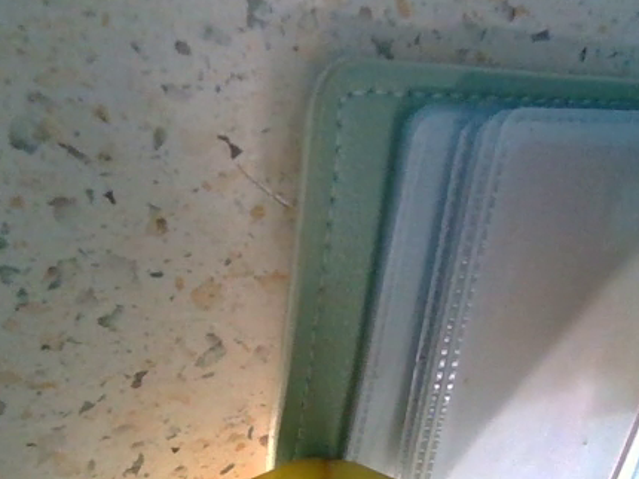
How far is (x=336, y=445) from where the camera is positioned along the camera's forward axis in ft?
0.292

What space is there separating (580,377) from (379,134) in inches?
2.57

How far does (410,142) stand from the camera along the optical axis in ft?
0.246

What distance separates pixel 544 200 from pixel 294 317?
0.041m

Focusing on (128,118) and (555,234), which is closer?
(128,118)

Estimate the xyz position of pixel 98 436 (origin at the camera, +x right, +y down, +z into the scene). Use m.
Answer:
(-0.029, 0.026, 0.075)

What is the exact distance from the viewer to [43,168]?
0.202 ft

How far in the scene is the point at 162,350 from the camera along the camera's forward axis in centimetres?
7.5

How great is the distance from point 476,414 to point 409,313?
2.6 centimetres

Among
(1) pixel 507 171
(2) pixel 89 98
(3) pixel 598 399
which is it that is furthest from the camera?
(3) pixel 598 399

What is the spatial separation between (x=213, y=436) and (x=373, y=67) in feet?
0.182

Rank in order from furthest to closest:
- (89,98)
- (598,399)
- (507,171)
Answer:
(598,399), (507,171), (89,98)

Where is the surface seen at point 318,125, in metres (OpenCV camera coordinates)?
(0.000, -0.014, 0.072)

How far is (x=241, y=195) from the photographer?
72 millimetres

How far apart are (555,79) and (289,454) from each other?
6.9cm

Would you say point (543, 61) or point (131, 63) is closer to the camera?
point (131, 63)

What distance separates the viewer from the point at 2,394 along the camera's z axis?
6.7cm

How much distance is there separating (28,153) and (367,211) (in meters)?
0.041

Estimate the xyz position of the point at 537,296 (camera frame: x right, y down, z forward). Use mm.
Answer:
(35, 9, 93)

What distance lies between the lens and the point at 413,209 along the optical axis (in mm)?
78

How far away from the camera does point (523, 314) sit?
0.093 m

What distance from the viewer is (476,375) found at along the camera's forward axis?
0.303ft
